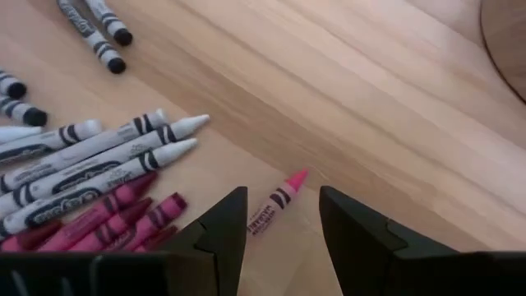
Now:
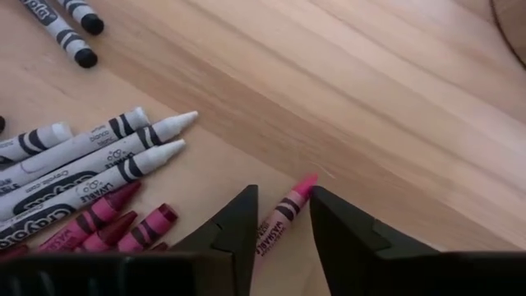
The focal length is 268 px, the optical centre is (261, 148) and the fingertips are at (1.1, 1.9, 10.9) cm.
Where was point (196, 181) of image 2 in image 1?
[204, 174]
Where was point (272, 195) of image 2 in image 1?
[269, 189]
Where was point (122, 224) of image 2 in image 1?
[140, 208]
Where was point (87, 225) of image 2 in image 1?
[111, 207]
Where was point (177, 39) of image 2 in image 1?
[195, 53]
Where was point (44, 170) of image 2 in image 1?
[78, 158]
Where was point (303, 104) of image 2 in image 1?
[304, 114]
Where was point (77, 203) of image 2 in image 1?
[104, 187]
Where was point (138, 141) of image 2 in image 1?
[157, 138]
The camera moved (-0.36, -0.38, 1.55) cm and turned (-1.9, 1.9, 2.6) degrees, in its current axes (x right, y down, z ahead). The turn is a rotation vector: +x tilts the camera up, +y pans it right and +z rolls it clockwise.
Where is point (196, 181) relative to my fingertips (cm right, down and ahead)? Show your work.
Match in image 1: (204, 174)
Lens distortion: small
With the camera's turn undone = (204, 174) rotated by (1.9, -1.9, -2.6) degrees = (196, 168)
Disparity in y = 168 - 181 = -13 px
Pixels from centre = 168 - 148 = 20 px
Depth = (focal length × move down - pixels from centre × move ahead) / disparity = (268 × (-0.38) - 20 × 1.55) / (-13) = (-101.84 - 31) / (-13) = -132.84 / (-13) = 10.2 cm
Right of the camera = (x - centre x) × depth / focal length = (196 - 261) × 10.2 / 268 = -2.5 cm
Down from the camera = (y - centre y) × depth / focal length = (181 - 148) × 10.2 / 268 = 1.3 cm
Offset = (right, down, depth) - fingertips = (-2.5, 1.3, 10.2) - (1.1, 1.9, 10.9) = (-3.6, -0.6, -0.7) cm
If I closed now, would that point be between the fingertips? maybe
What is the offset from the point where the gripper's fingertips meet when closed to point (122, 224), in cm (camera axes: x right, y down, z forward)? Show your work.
Match in image 1: (140, 208)
Lens distortion: small
With the camera's turn undone = (140, 208) rotated by (1.9, -1.9, -2.6) degrees = (133, 205)
Disparity in y = 205 - 224 = -19 px
Pixels from centre = 205 - 148 = 57 px
Depth = (focal length × move down - pixels from centre × move ahead) / disparity = (268 × (-0.38) - 57 × 1.55) / (-19) = (-101.84 - 88.35) / (-19) = -190.19 / (-19) = 10.0 cm
Right of the camera = (x - centre x) × depth / focal length = (122 - 261) × 10.0 / 268 = -5.2 cm
Down from the camera = (y - centre y) × depth / focal length = (224 - 148) × 10.0 / 268 = 2.8 cm
Offset = (right, down, depth) - fingertips = (-5.2, 2.8, 10.0) - (1.1, 1.9, 10.9) = (-6.3, 0.9, -0.9) cm
If I closed now, would that point be between the fingertips? no
